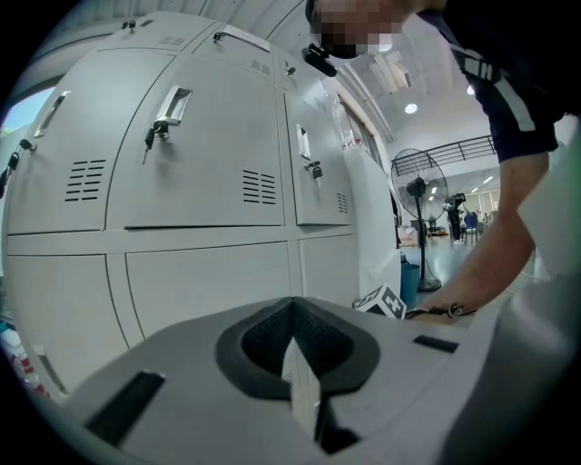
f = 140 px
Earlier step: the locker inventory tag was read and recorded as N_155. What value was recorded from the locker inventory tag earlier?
The recorded tag value was N_155.
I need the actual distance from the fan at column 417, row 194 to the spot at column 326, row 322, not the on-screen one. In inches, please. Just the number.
66.3
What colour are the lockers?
Light grey
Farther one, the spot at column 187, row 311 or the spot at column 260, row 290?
spot at column 260, row 290
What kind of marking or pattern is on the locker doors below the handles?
The doors have groups of short horizontal vent slots.
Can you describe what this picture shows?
A wide-angle view past a gripper shows a bank of metal lockers with keys in their locks, a person leaning in on the right, and a bright room with a standing fan behind.
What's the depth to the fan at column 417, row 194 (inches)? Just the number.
43.1
